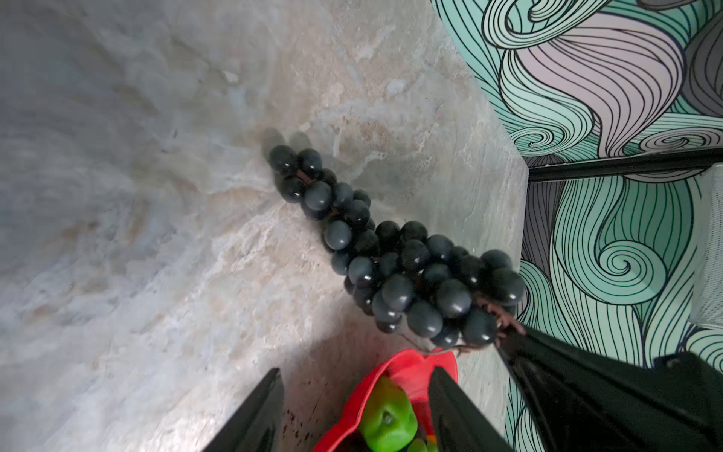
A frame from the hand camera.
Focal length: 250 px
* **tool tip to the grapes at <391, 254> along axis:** 7.8 cm
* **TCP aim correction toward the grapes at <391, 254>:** 2.4 cm to the right, 0.3 cm up
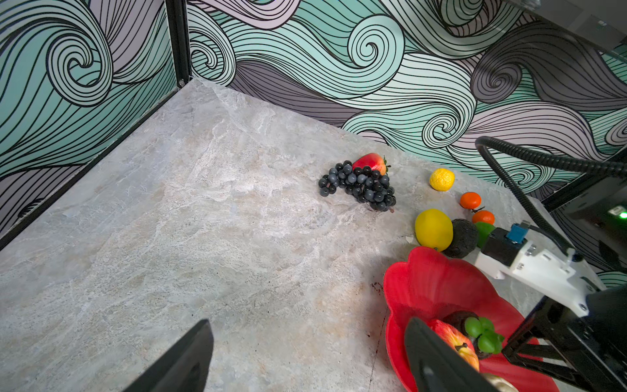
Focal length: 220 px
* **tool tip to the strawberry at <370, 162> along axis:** 41.1 cm
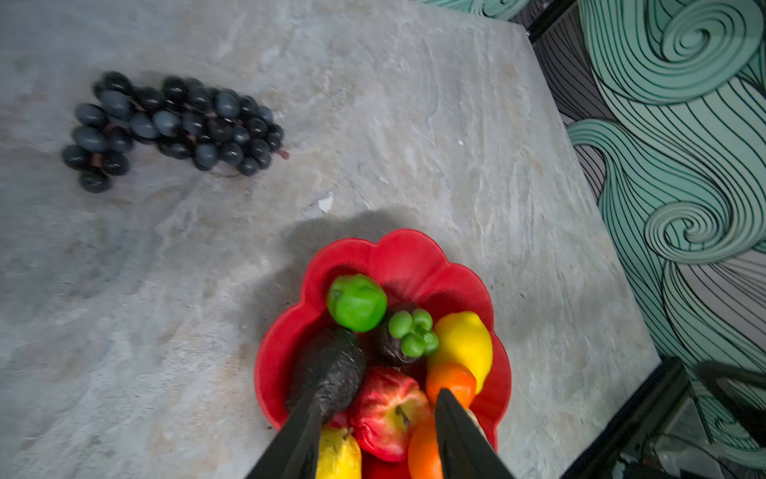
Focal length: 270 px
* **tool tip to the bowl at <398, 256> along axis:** 19.2 cm
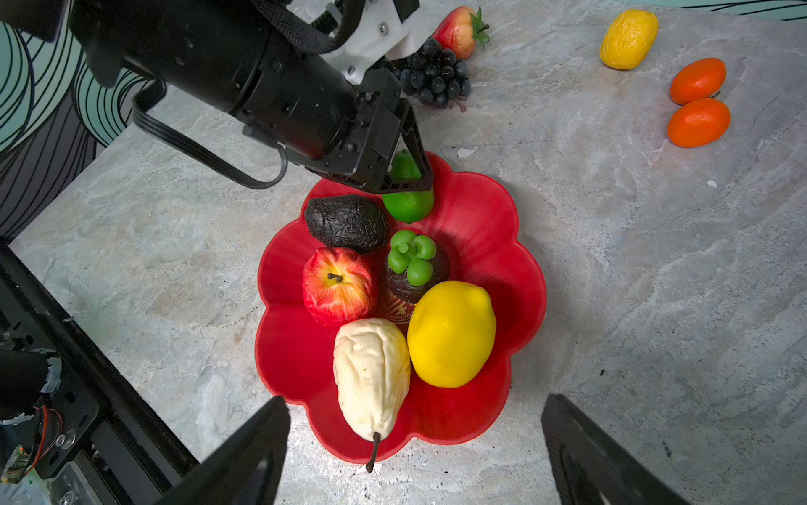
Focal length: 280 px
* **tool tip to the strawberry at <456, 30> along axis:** 38.1 cm
